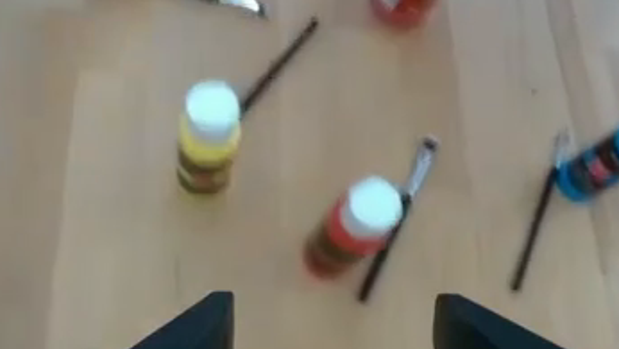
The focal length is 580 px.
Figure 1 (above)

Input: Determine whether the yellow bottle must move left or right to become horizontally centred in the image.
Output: right
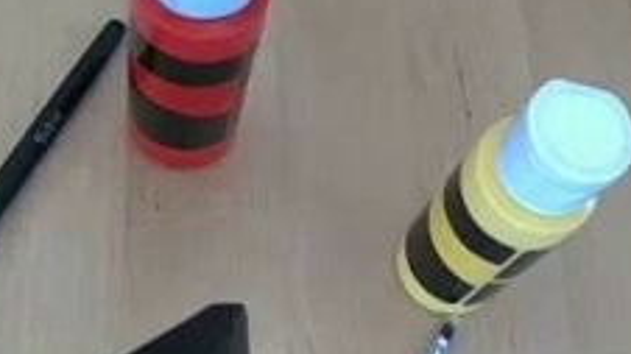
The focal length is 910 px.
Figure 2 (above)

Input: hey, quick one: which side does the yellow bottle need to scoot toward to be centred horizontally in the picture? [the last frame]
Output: left
